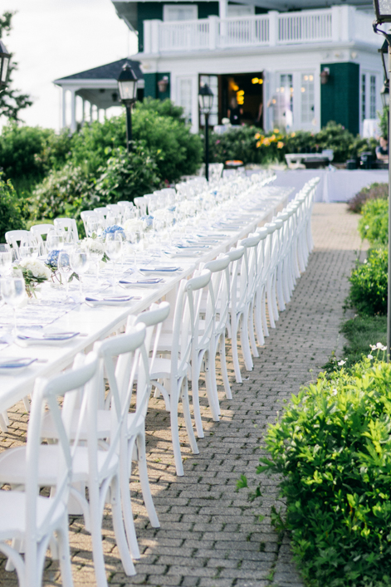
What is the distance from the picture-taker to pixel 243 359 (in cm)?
849

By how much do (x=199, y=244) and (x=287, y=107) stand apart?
20.4m

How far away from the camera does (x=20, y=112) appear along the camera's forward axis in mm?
38879

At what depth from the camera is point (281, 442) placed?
4.52m

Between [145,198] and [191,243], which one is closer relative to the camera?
[191,243]

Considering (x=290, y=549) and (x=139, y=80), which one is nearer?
(x=290, y=549)

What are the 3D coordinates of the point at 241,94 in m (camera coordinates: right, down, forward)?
(1.52, -6.60, 30.66)

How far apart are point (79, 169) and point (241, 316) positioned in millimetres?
10271

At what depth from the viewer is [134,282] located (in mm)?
6386

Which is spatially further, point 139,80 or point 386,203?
point 139,80

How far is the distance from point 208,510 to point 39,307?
1569 millimetres

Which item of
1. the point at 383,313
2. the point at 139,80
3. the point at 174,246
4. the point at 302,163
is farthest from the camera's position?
the point at 139,80

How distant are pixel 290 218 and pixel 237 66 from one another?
18325 mm

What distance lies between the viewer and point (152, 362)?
5600mm

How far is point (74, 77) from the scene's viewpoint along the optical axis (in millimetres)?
31644

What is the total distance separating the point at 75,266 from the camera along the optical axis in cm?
573

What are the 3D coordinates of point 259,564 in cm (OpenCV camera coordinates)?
(29, 123, 436)

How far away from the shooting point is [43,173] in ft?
81.7

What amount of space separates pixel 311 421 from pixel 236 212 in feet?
25.0

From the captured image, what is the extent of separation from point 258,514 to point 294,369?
3240 millimetres

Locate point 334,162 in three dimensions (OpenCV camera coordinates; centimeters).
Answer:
(396, -373, 2653)

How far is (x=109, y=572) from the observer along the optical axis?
432cm

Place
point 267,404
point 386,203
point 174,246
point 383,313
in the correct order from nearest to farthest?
1. point 267,404
2. point 174,246
3. point 383,313
4. point 386,203
